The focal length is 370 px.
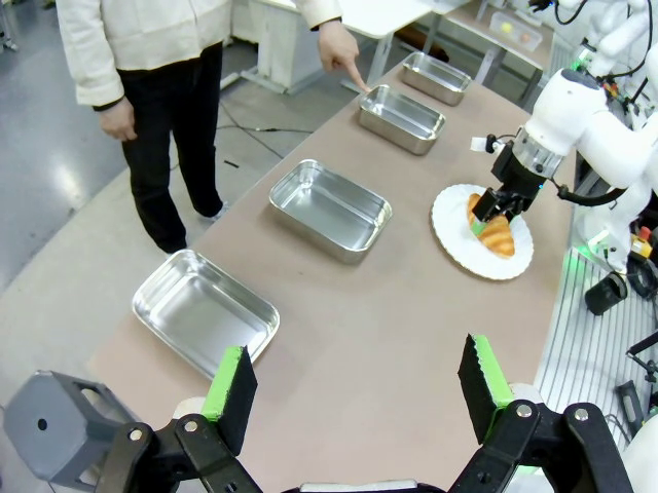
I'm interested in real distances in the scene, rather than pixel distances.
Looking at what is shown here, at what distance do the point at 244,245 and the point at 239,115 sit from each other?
1.75m

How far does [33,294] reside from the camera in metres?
1.31

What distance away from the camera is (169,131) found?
100.6 centimetres

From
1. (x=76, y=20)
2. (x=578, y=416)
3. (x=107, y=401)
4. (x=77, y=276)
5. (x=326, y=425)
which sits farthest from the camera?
(x=77, y=276)

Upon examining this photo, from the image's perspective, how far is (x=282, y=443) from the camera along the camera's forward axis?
44.3 centimetres

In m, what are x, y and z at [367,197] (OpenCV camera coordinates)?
(0.066, -0.093, 0.630)

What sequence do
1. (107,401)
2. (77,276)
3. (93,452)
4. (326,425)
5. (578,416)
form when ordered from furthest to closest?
(77,276), (107,401), (93,452), (326,425), (578,416)

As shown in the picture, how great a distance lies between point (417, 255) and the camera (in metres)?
0.64

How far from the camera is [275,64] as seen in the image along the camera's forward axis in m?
2.18

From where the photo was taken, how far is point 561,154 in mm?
499

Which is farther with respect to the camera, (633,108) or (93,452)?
(633,108)

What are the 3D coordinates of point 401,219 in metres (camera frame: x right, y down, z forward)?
(0.133, -0.060, 0.674)

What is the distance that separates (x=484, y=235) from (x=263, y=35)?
204.1cm

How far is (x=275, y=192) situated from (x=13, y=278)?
1.60 meters

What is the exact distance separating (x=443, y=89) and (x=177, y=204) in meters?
1.32

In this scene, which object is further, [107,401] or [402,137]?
[107,401]

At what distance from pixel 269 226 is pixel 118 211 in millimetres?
1365

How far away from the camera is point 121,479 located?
7.2cm

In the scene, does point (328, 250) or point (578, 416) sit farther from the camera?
point (328, 250)

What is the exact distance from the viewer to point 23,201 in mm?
1519

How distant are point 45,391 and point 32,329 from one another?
0.71 meters

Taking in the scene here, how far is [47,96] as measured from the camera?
1.98m

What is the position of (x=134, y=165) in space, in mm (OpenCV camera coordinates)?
(-611, -271, 1042)
